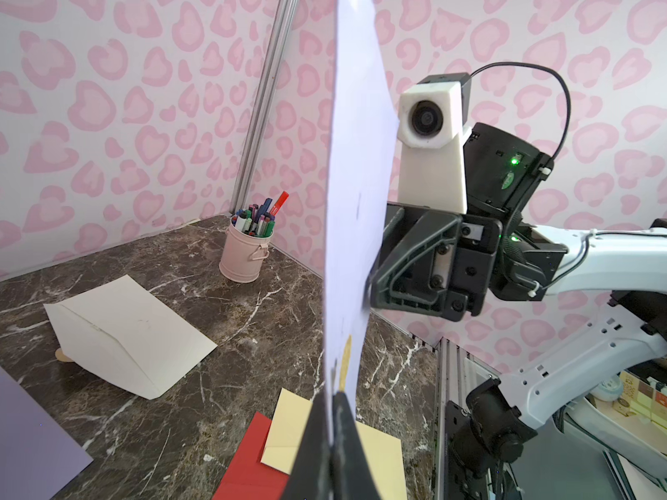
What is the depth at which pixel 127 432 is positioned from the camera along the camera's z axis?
33.9 cm

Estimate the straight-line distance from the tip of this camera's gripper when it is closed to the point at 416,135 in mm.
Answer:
156

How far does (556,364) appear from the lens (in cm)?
40.0

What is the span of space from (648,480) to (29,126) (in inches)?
52.02

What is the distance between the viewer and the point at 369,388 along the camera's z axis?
54.3 cm

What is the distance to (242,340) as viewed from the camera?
512 mm

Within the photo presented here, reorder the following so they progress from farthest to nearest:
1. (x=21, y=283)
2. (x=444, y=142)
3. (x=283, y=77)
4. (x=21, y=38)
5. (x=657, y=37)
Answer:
(x=283, y=77) > (x=657, y=37) > (x=21, y=283) > (x=21, y=38) > (x=444, y=142)

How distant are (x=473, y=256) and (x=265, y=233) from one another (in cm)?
48.2

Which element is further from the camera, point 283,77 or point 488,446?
point 283,77

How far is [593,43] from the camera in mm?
535

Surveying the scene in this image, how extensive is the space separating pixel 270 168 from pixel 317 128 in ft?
0.614

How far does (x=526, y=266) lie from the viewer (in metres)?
0.271

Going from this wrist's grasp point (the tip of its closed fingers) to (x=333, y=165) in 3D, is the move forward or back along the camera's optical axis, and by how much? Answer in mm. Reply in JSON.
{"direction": "back", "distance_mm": 33}

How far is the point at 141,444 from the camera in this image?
336 millimetres

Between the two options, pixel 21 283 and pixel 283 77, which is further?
pixel 283 77

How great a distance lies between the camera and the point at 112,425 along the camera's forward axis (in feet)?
1.109

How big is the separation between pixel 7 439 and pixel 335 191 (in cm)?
45.7

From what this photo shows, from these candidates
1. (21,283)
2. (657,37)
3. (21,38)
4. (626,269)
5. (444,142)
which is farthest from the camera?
(657,37)

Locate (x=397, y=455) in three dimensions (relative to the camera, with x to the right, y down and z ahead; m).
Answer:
(0.105, 0.312, 0.456)

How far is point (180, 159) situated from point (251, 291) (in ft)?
1.081

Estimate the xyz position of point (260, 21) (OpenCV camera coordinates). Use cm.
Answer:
(-17.1, -50.4, 65.3)

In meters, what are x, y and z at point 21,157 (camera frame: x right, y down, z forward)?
(-0.452, -0.126, 0.400)

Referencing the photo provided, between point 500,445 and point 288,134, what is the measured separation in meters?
0.790

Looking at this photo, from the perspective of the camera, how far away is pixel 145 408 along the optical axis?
36.6 cm

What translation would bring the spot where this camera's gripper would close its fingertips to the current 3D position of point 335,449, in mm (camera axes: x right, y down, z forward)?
(1, -4, -26)

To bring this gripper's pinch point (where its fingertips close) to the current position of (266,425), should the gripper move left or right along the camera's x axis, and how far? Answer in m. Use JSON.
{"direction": "left", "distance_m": 0.098}

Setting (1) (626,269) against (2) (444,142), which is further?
(1) (626,269)
